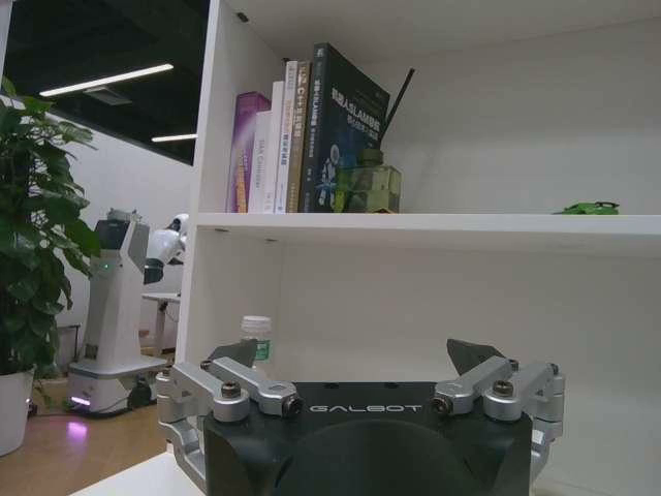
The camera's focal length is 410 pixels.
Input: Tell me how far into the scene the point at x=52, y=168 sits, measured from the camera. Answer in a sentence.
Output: That's 2.19 metres.
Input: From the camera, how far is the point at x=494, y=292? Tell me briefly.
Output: Looks like 0.63 metres.
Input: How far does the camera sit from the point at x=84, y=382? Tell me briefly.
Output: Somewhere near 2.54 metres.
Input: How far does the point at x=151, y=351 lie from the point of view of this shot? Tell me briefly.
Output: 3.81 metres, roughly.
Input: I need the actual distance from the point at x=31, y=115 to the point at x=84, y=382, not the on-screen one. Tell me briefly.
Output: 1.60 metres or so.
